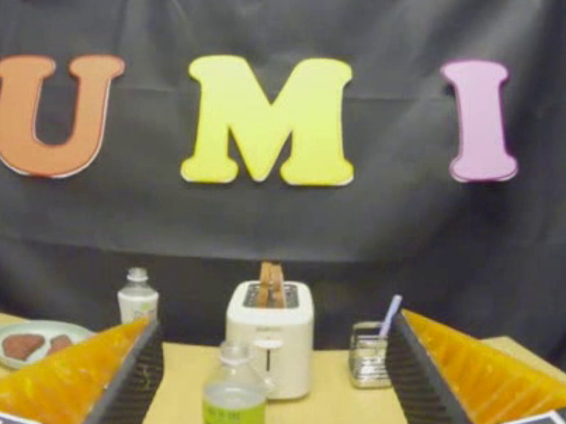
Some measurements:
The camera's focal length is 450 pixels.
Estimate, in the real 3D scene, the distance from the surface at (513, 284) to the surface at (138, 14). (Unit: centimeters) Roughly 104.9 cm in a straight line.
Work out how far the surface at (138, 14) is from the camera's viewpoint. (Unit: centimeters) I'd say 82.8 cm.
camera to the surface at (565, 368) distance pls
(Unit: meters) Its depth is about 0.910 m.
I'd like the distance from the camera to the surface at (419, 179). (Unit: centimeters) Around 87.2 cm.
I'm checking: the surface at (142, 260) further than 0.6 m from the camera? yep
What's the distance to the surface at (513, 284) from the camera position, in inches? It's 35.3 in away.
